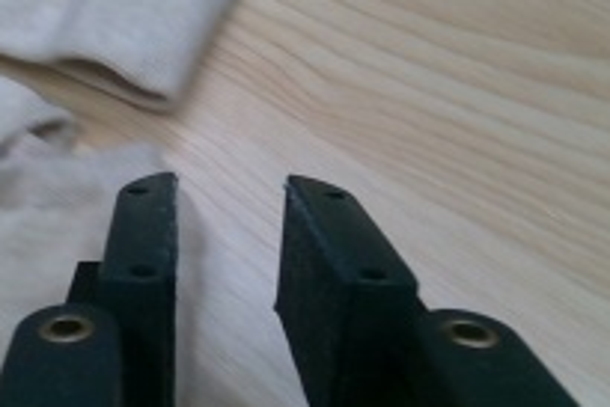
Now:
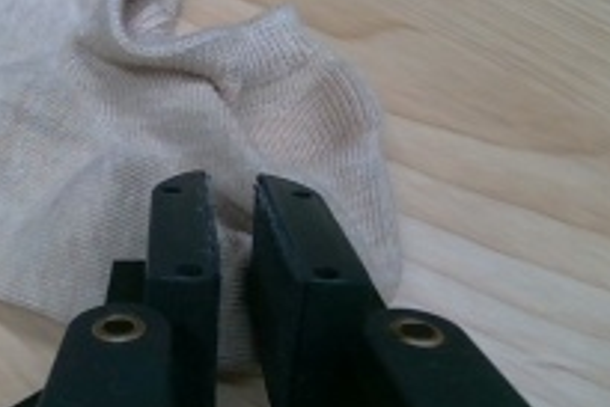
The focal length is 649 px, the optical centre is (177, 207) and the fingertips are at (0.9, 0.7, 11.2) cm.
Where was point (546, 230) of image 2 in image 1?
[579, 100]
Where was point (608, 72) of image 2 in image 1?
out of view
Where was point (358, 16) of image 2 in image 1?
out of view
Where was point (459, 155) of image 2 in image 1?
[515, 55]
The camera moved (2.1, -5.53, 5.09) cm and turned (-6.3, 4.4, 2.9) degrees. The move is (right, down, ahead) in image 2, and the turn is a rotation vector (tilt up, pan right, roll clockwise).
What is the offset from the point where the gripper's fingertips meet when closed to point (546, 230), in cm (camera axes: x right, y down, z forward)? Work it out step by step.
Same point in image 1: (579, 100)
Lens distortion: small
Without the rotation = (579, 100) rotated by (6.3, -4.4, -2.9) degrees = (515, 13)
Parallax in y = 13 − 230 = -217 px
Pixels from centre = 13 − 207 = -194 px
Depth = (focal length × move down − pixels from centre × move ahead) / parallax = (649 × (-5.53) − (-194) × 5.09) / (-217) = (-3588.97 − (-987.46)) / (-217) = -2601.51 / (-217) = 12.0 cm
Right of the camera = (x − centre x) × depth / focal length = (546 − 177) × 12.0 / 649 = 6.8 cm
Down from the camera = (y − centre y) × depth / focal length = (230 − 207) × 12.0 / 649 = 0.4 cm
From the fingertips = (right, down, depth) − fingertips = (6.8, 0.4, 12.0) − (0.9, 0.7, 11.2) = (5.9, -0.3, 0.8) cm
Would closing now pinch that exact spot? no
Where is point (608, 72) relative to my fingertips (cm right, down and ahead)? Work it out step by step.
Same point in image 1: out of view, so can't triangulate
Depth ≈ 13.8 cm
Right of the camera = (x − centre x) × depth / focal length = (608 − 177) × 13.8 / 649 = 9.2 cm
Down from the camera = (y − centre y) × depth / focal length = (72 − 207) × 13.8 / 649 = -2.9 cm
From the fingertips = (right, down, depth) − fingertips = (9.2, -2.9, 13.8) − (0.9, 0.7, 11.2) = (8.3, -3.6, 2.6) cm
Would closing now pinch that exact spot? no
